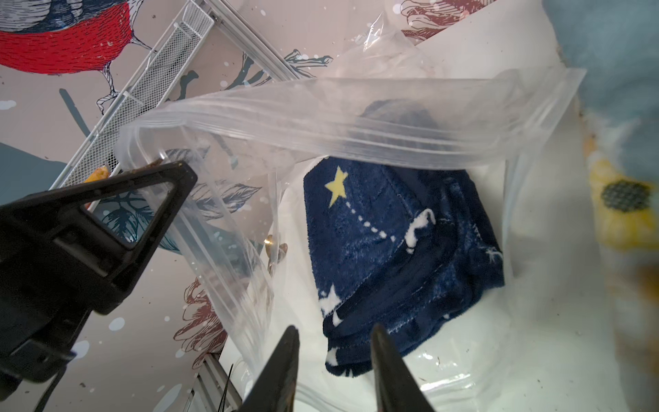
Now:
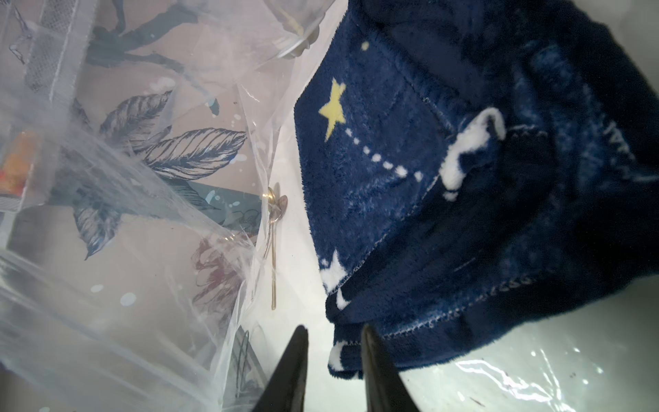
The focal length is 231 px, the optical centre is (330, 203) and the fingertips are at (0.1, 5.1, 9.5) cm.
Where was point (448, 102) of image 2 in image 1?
[410, 200]
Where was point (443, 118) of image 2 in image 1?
[407, 208]
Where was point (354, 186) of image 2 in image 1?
[350, 240]
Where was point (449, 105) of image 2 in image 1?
[411, 201]
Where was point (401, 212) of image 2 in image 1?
[381, 260]
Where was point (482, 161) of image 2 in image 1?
[425, 233]
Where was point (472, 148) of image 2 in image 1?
[420, 226]
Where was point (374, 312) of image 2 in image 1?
[360, 325]
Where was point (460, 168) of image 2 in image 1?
[414, 235]
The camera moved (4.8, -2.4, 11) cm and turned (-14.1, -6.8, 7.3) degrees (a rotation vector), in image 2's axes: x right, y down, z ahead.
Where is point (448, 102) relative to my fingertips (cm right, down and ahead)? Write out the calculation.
In image 1: (410, 200)
Lens distortion: small, but non-square pixels can throw off triangulation
Estimated depth ~ 16.0 cm
Right of the camera ~ 8.2 cm
Down from the camera ~ -6.5 cm
From the fingertips = (right, down, depth) - fingertips = (8.2, -6.5, 16.0) - (0.1, 5.1, 9.5) = (8.1, -11.6, 6.5) cm
Would closing now pinch that exact spot? no
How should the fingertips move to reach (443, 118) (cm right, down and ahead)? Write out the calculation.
In image 1: (407, 208)
Lens distortion: small, but non-square pixels can throw off triangulation
Estimated depth ~ 16.1 cm
Right of the camera ~ 7.8 cm
Down from the camera ~ -5.5 cm
From the fingertips = (right, down, depth) - fingertips = (7.8, -5.5, 16.1) - (0.1, 5.1, 9.5) = (7.7, -10.6, 6.6) cm
Would closing now pinch that exact spot? no
